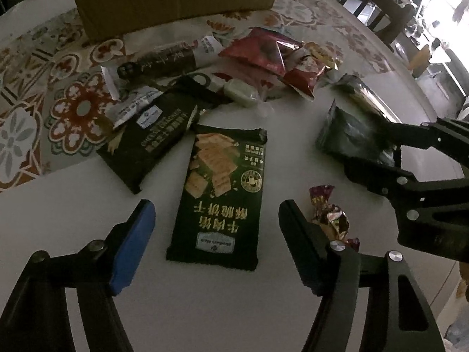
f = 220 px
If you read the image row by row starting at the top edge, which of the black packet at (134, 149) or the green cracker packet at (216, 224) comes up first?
the black packet
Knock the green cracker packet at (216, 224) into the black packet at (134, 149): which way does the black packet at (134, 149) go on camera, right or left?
left
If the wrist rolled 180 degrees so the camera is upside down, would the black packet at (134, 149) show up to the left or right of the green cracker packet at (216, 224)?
right
